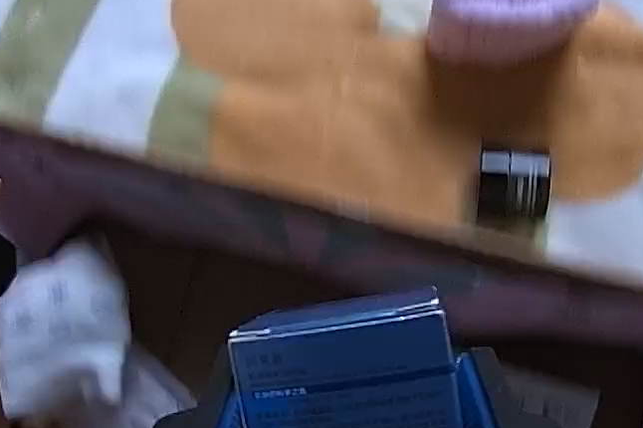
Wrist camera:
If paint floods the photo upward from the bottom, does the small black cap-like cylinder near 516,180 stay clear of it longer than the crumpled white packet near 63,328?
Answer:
Yes
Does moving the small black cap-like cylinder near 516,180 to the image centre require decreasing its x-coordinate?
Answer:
Yes
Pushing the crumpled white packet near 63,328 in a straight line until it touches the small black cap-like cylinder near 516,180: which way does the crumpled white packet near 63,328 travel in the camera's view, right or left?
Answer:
Right
